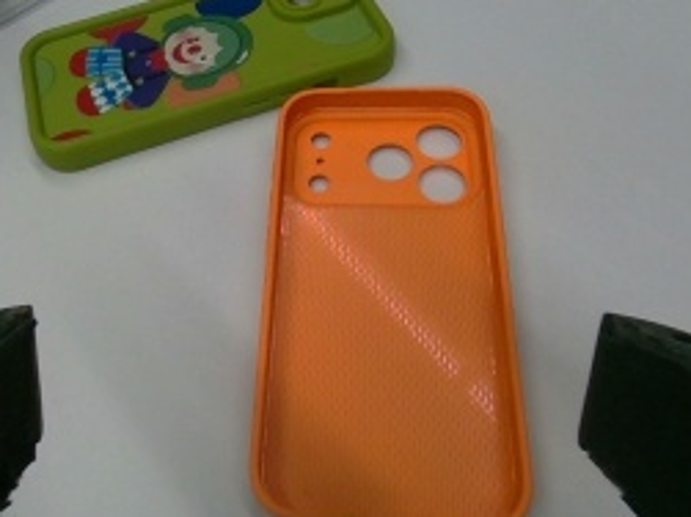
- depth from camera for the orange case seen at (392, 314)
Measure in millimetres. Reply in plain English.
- Roughly 196 millimetres from the viewpoint.
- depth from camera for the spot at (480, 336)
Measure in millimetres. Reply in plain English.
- Roughly 193 millimetres from the viewpoint.
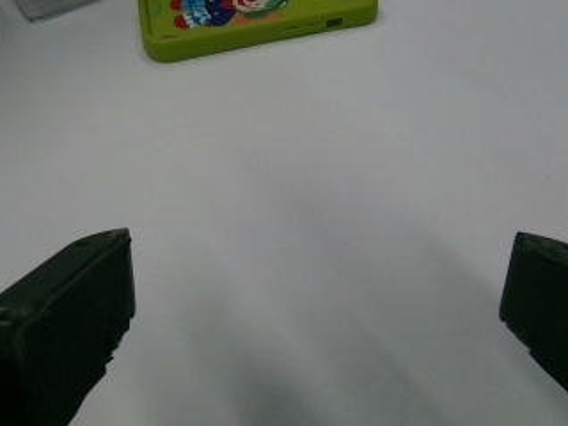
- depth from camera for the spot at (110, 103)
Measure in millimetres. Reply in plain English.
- Roughly 213 millimetres from the viewpoint.
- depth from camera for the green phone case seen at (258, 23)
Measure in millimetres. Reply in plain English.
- Roughly 234 millimetres from the viewpoint.
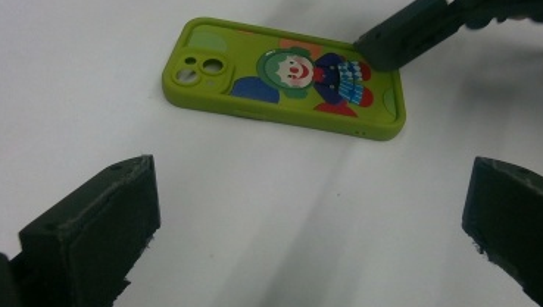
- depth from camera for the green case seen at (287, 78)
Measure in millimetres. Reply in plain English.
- Roughly 204 millimetres from the viewpoint.
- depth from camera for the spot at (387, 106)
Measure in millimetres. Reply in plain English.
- Roughly 201 millimetres from the viewpoint.
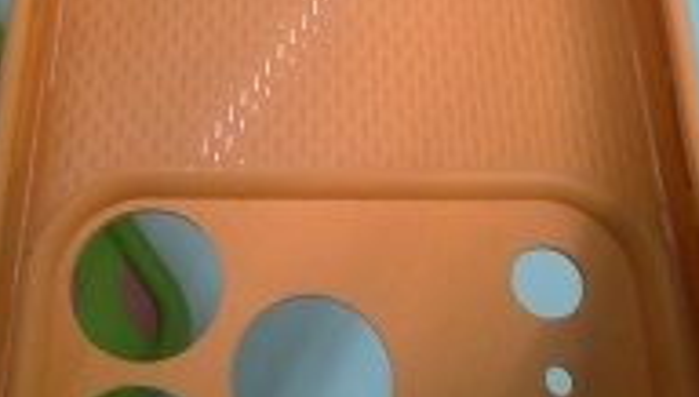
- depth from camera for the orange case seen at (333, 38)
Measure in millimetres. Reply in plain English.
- Roughly 86 millimetres from the viewpoint.
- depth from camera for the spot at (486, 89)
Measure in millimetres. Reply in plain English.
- Roughly 86 millimetres from the viewpoint.
